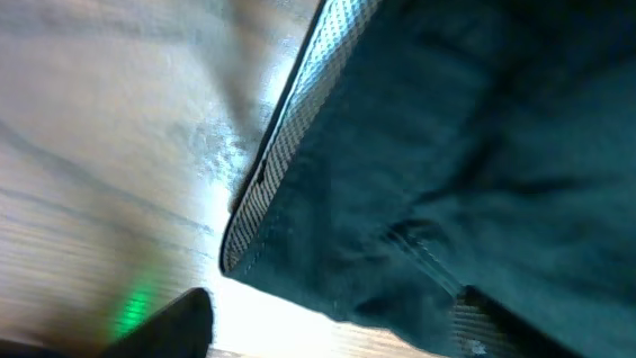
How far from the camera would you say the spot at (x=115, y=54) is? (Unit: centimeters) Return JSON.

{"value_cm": 10.0}

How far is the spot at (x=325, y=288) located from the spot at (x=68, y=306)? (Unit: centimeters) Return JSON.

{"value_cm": 12.8}

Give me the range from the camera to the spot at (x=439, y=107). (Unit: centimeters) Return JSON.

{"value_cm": 10.5}

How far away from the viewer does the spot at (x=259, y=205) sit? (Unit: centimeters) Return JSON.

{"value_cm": 12.5}

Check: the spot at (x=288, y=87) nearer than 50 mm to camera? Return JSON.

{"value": false}

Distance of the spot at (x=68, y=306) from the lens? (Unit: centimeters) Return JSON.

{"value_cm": 17.7}

